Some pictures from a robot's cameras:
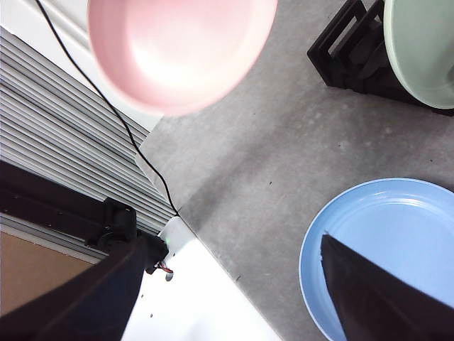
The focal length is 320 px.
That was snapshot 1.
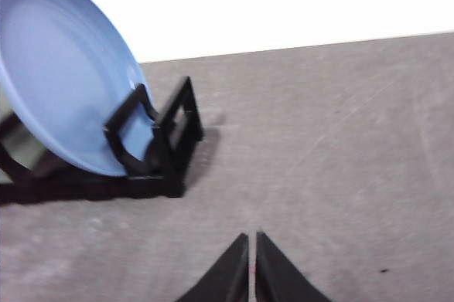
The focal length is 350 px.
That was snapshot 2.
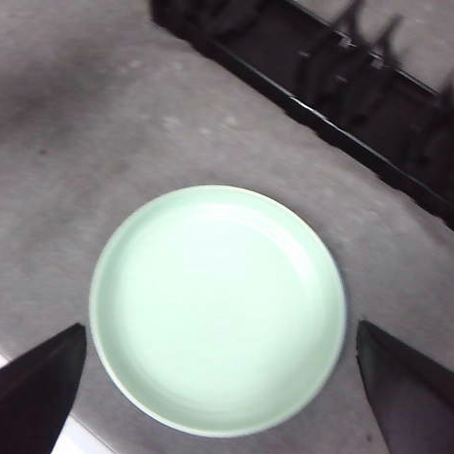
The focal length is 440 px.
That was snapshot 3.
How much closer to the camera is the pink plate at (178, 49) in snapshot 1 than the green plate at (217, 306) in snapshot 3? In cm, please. 5.5 centimeters
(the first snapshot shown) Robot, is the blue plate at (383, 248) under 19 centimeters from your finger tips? No
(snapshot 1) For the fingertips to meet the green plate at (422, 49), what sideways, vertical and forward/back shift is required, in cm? 20.4 centimeters to the right; 6.7 centimeters up; 26.4 centimeters forward
